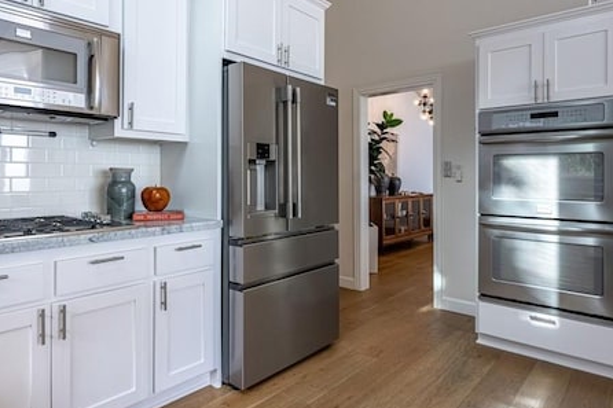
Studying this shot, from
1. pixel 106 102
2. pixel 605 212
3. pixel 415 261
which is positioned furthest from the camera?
pixel 415 261

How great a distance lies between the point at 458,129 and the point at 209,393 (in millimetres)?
2890

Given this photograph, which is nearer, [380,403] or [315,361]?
[380,403]

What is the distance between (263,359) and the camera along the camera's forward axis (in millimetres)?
2436

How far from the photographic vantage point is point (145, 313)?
6.68 feet

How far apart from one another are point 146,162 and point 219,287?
3.16ft

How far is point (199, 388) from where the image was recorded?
2.38 metres

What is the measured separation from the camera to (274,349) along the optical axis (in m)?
2.50

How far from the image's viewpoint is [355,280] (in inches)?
179

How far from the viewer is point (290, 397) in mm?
2326

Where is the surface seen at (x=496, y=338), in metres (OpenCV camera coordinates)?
(1.33, 0.94, 3.07)

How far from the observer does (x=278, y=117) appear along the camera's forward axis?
247cm

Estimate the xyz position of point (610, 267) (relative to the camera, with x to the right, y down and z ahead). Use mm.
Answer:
(1781, 365, 2575)

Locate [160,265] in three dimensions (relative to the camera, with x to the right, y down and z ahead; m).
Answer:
(-0.75, 0.31, 2.09)

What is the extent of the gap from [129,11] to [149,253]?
4.33ft

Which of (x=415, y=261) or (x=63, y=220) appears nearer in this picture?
(x=63, y=220)

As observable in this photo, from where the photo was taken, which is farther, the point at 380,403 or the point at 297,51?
the point at 297,51

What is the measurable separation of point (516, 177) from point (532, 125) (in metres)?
0.36

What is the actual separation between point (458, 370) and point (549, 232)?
3.43 feet

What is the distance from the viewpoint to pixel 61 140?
7.38ft

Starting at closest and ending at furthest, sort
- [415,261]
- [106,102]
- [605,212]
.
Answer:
[106,102] → [605,212] → [415,261]

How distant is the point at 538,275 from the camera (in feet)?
9.27

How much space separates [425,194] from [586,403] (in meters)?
5.36
